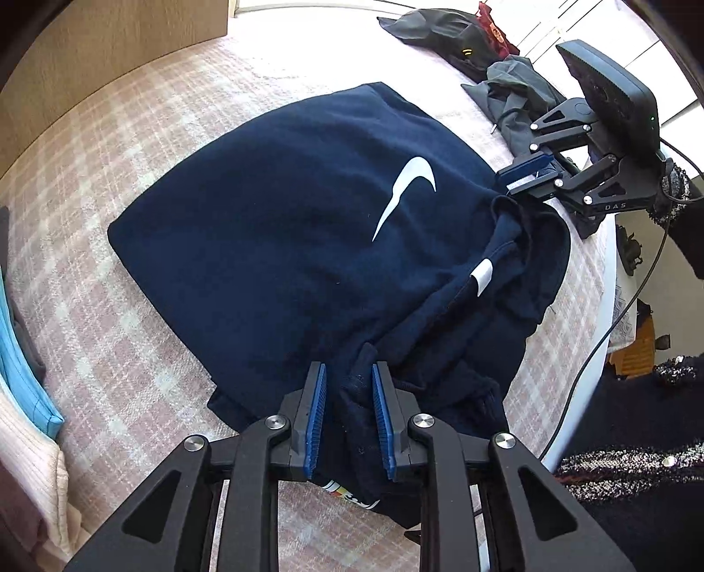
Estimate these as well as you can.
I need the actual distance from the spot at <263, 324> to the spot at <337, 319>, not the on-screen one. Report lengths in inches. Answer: 1.6 in
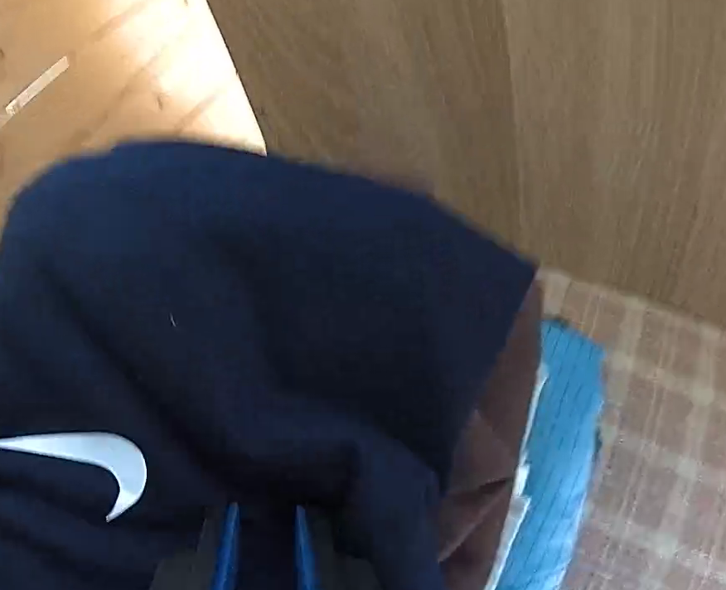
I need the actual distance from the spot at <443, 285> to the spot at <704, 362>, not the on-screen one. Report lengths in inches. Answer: 8.0 in
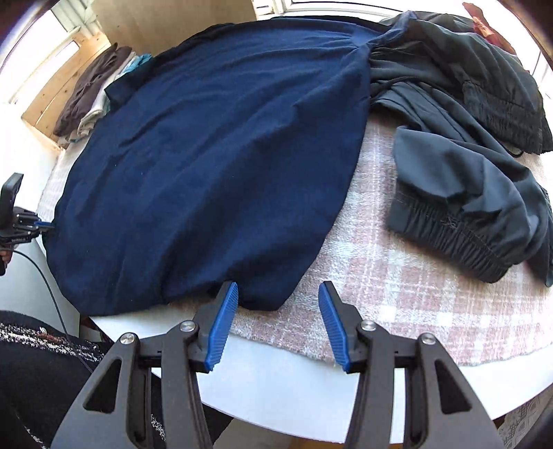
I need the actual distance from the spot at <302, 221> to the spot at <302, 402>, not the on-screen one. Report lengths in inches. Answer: 4.8 in
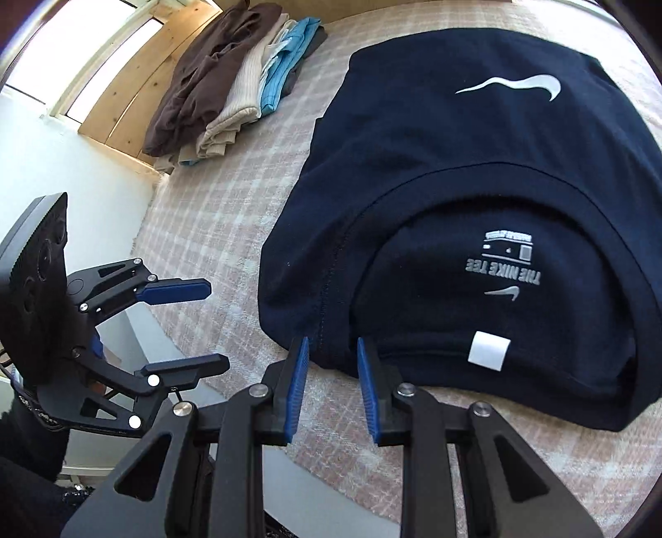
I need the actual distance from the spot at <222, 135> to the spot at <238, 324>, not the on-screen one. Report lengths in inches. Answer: 9.0 in
